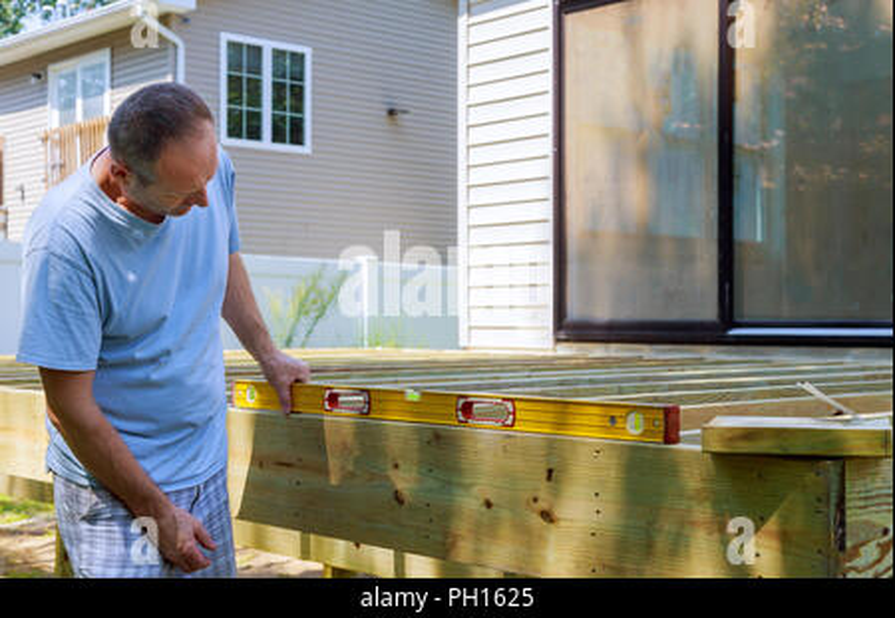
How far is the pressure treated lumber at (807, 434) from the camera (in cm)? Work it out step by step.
Opposite edges: (700, 436), (892, 436)
Actual size ≈ 38.7 cm
Size in the image = 892 − 700 = 192 px
Focal length ≈ 1050 px
Depth = focal length × actual size ÷ size in the image = 1050 × 38.7 ÷ 192 = 211.6 cm
